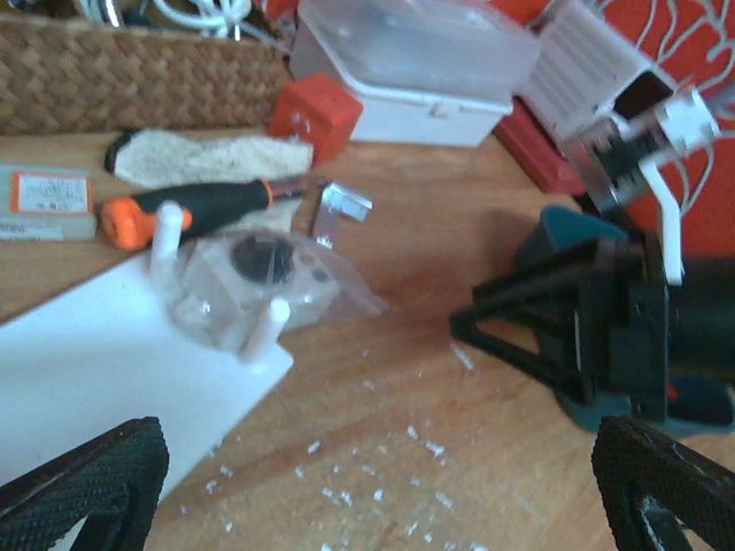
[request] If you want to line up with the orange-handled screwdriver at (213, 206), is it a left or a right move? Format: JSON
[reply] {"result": "left"}
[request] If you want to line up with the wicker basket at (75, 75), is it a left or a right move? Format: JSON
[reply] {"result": "left"}
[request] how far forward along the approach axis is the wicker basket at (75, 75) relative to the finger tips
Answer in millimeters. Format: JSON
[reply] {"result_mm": 253}
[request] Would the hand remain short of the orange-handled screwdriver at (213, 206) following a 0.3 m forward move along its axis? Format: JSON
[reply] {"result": false}
